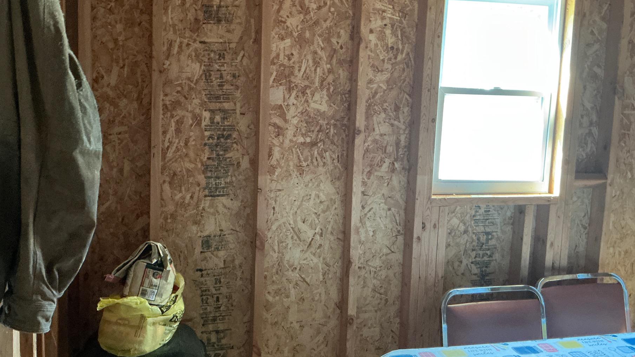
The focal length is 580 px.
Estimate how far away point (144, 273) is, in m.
1.89
